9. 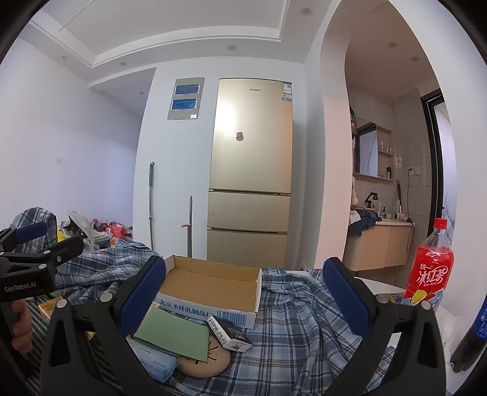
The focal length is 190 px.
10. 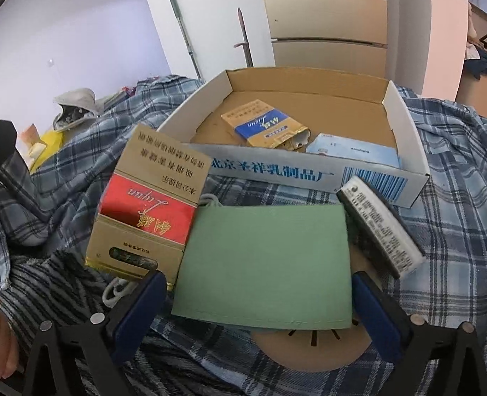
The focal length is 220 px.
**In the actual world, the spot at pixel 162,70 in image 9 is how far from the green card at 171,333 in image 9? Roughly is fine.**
That's roughly 8 feet.

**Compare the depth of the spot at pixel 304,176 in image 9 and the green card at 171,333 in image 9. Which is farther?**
The spot at pixel 304,176 in image 9, by depth.

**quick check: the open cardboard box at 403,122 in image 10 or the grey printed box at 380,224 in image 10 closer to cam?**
The nearer one is the grey printed box.

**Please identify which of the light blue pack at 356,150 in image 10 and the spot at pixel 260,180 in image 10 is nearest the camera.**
The light blue pack at 356,150 in image 10 is nearer the lens.

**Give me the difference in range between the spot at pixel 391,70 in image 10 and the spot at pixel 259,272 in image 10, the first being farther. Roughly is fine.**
The spot at pixel 391,70 in image 10 is farther by 3 feet.

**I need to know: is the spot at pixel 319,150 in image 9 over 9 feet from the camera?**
nope

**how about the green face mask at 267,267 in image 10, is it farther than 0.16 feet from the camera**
yep

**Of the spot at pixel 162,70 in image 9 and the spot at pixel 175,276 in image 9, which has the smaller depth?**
Going with the spot at pixel 175,276 in image 9.

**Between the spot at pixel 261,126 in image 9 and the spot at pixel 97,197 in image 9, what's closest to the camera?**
The nearer one is the spot at pixel 261,126 in image 9.

